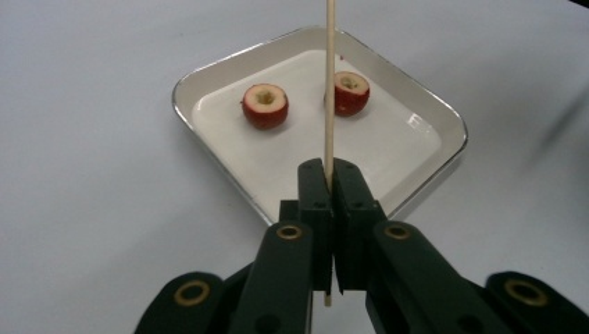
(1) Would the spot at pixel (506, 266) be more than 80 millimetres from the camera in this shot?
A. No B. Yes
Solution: B. Yes
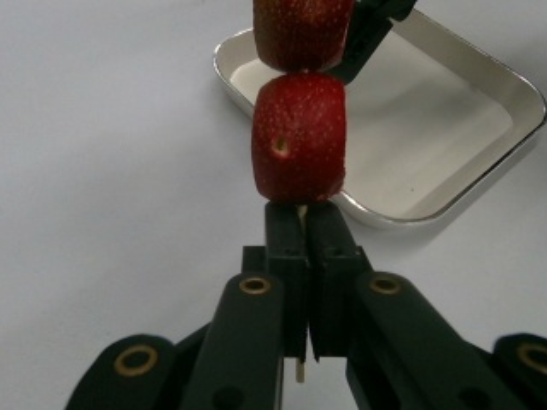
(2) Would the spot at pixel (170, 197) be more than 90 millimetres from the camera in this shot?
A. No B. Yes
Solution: B. Yes
